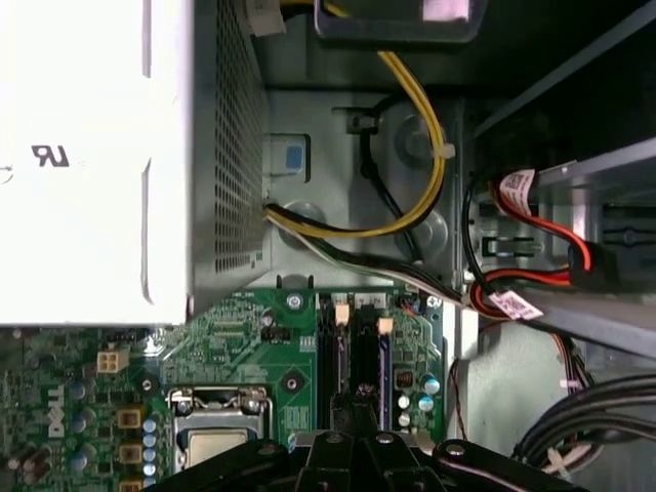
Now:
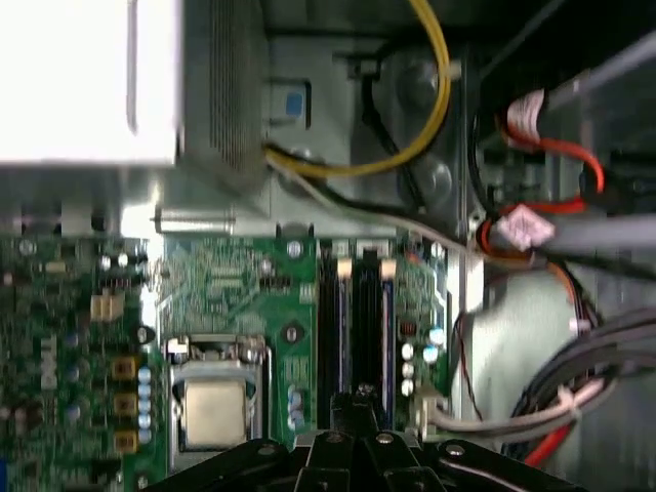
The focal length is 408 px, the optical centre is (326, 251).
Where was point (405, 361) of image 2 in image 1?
[401, 410]
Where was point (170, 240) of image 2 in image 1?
hidden
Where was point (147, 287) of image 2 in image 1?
[151, 340]
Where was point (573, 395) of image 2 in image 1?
[562, 457]
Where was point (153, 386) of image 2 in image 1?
[157, 435]
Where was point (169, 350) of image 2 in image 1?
[173, 399]
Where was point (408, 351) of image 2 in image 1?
[404, 402]
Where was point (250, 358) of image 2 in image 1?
[252, 408]
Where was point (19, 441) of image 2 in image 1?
[28, 488]
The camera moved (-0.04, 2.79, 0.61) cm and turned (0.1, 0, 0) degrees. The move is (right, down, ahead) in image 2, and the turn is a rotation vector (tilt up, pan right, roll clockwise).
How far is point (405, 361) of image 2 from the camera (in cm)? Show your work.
Match in image 1: (401, 410)
Lens distortion: small
Corrected for the turn = (401, 410) rotated by (-0.1, 0, 0) degrees = (401, 411)
Parallax in y = 411 - 361 = 50 px
Pixels from centre = 411 - 251 = 160 px
Depth = (focal length * move down - pixels from centre * move ahead) / parallax = (408 * 2.79 - 160 * 0.61) / 50 = (1138.32 - 97.6) / 50 = 1040.72 / 50 = 20.8 cm
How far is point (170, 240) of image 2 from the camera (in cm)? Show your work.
Match in image 1: hidden, so can't triangulate
Estimated depth ≈ 20.5 cm
